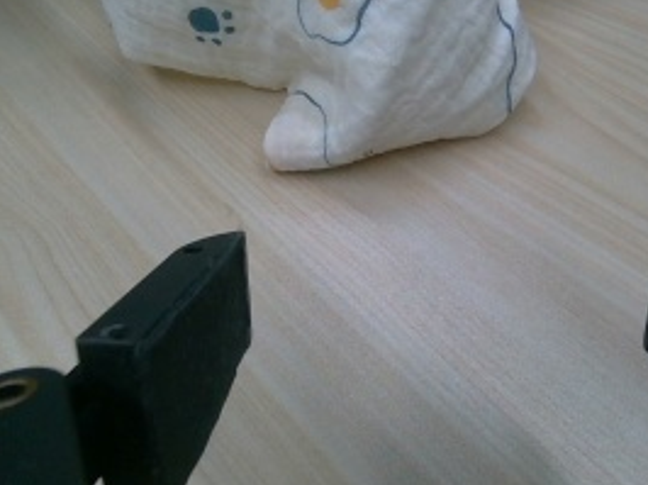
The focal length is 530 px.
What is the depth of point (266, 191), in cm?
17.8
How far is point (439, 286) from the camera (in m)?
0.158
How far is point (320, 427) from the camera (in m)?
0.134
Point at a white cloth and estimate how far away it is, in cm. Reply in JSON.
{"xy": [359, 18], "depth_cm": 15.8}
